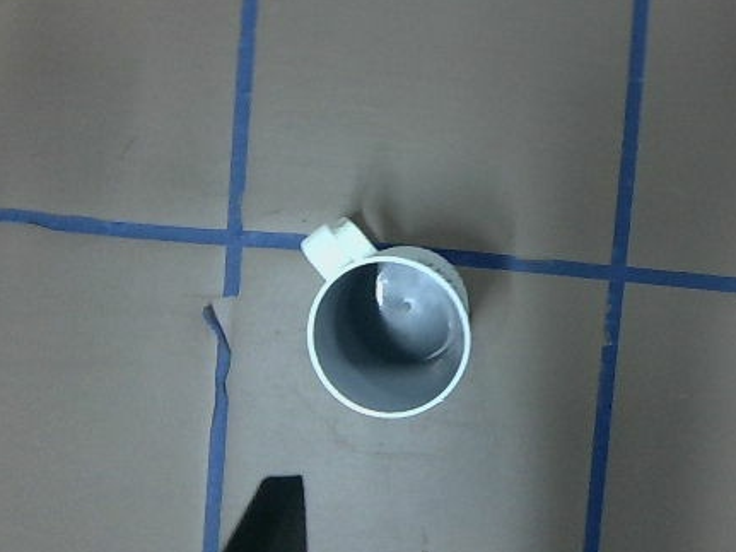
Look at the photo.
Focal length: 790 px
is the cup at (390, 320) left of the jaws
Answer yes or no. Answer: yes
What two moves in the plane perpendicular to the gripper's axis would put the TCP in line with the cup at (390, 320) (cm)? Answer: left: 7.1 cm, then down: 4.8 cm
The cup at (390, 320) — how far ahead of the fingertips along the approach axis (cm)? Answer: ~33.0 cm
